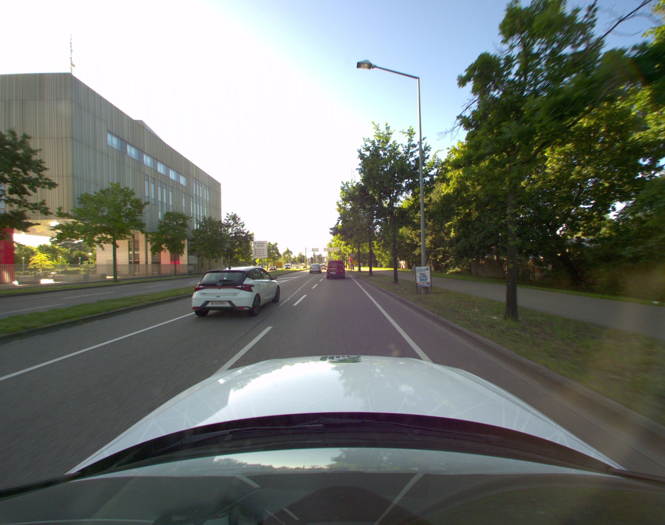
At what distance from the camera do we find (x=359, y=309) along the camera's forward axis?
812cm

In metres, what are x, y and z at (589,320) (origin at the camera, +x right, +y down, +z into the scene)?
(5.46, 1.28, 5.39)

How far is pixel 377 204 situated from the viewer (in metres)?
15.8

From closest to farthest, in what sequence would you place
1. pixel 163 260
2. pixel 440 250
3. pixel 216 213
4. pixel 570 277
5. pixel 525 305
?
pixel 525 305
pixel 570 277
pixel 440 250
pixel 163 260
pixel 216 213

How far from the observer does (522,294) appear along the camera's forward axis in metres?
9.22

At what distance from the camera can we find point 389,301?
31.0 feet

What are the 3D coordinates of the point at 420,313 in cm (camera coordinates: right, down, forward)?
(244, 150, 724)

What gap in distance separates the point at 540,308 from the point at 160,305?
1226cm

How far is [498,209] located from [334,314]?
11619 millimetres

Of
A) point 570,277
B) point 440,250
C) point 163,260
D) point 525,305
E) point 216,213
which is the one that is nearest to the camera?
point 525,305

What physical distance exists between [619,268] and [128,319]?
61.8ft

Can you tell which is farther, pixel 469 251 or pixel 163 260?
pixel 163 260

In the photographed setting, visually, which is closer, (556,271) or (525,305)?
(525,305)

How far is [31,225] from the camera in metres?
17.8

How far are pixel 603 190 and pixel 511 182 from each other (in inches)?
470

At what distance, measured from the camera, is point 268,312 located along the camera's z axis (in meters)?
7.74

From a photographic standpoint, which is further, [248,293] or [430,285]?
[430,285]

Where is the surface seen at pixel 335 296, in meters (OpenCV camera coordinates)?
(-0.08, 1.57, 11.11)

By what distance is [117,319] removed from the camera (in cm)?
702

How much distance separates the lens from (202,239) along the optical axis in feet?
142

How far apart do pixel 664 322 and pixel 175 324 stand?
35.0 feet

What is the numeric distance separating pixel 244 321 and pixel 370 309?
3.81 metres

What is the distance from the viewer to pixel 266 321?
6528 millimetres
